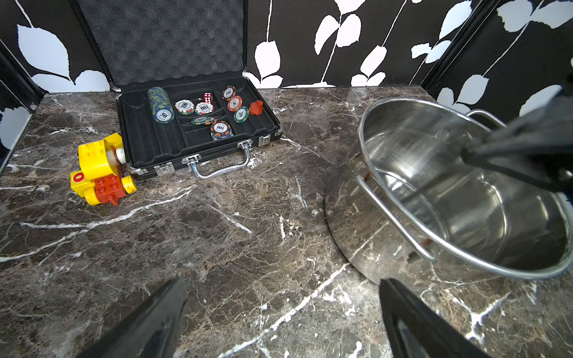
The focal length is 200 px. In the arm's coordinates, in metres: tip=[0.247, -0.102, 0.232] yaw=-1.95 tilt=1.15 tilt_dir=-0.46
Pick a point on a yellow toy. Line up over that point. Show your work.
Yellow toy: at (99, 167)
Going straight down, the gripper lands at: (253, 325)
Offset right in the picture ~ -0.238 m
Offset up in the picture ~ 0.169 m
Picture right, in the arm's axes = (cos(yaw), sin(yaw)) = (cos(-1.95), sin(-1.95)) = (-0.370, -0.929)
Picture up, in the arm's axes = (-sin(yaw), cos(yaw)) = (0.929, -0.370)
Move = offset right * picture right + offset up * picture up = -0.238 * (-0.370, -0.929) + 0.169 * (0.929, -0.370) = (0.245, 0.159) m
Goal = tip + move = (0.247, -0.102) + (0.245, 0.159) = (0.492, 0.057) m
Distance to move = sqrt(0.245**2 + 0.159**2) = 0.292 m
Lined up before moving (within 0.02 m)? 0.292 >= 0.02, so no
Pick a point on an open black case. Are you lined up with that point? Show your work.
Open black case: at (198, 146)
Going straight down, the gripper lands at: (253, 325)
Offset right in the picture ~ -0.121 m
Offset up in the picture ~ 0.245 m
Picture right, in the arm's axes = (cos(yaw), sin(yaw)) = (cos(-1.95), sin(-1.95)) = (-0.370, -0.929)
Picture up, in the arm's axes = (-sin(yaw), cos(yaw)) = (0.929, -0.370)
Move = offset right * picture right + offset up * picture up = -0.121 * (-0.370, -0.929) + 0.245 * (0.929, -0.370) = (0.272, 0.022) m
Goal = tip + move = (0.247, -0.102) + (0.272, 0.022) = (0.519, -0.080) m
Distance to move = sqrt(0.272**2 + 0.022**2) = 0.273 m
Lined up (within 0.02 m)? 0.273 >= 0.02, so no
